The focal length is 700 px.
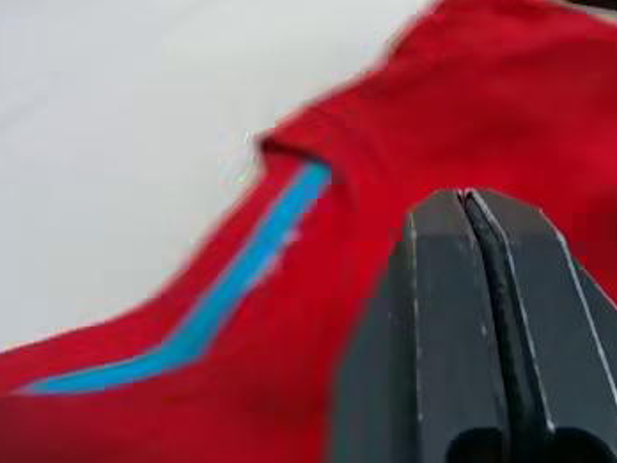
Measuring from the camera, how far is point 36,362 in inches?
6.90

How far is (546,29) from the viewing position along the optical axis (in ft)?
0.766

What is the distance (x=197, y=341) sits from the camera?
16.8 centimetres

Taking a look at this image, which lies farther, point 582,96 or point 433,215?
point 582,96

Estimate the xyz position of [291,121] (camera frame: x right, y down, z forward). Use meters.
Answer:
(-0.005, -0.036, 0.228)

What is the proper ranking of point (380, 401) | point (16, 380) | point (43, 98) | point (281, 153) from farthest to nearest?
point (43, 98)
point (281, 153)
point (16, 380)
point (380, 401)

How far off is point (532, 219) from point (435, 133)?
0.468 feet

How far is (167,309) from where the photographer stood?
18.6cm

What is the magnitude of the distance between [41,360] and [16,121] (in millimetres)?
159

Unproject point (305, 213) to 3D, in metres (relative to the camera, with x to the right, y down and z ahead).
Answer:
(0.000, -0.005, 0.193)

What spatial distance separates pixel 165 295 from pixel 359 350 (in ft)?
0.440

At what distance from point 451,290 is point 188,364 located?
105 millimetres

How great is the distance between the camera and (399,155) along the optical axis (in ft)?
0.702

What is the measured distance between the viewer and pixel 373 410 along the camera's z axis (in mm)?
61

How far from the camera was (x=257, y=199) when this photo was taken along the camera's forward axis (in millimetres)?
203

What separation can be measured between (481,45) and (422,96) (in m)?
0.034

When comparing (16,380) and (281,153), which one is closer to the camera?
(16,380)

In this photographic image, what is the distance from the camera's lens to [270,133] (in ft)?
0.746

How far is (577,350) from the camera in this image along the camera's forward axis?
62 millimetres

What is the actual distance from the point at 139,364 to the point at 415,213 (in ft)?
0.330

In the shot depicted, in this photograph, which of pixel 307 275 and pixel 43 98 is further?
pixel 43 98

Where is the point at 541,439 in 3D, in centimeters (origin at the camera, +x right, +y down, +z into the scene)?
(2.0, 1.7, 5.9)

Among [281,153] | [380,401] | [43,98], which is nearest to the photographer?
[380,401]
